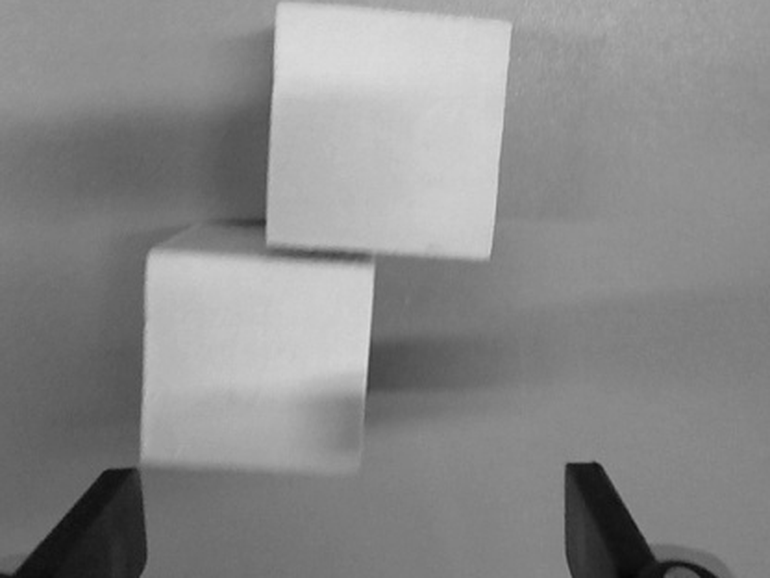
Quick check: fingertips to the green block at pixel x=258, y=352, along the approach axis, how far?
~0.029m
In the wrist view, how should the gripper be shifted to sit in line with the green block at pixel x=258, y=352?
0.028m left and 0.020m up
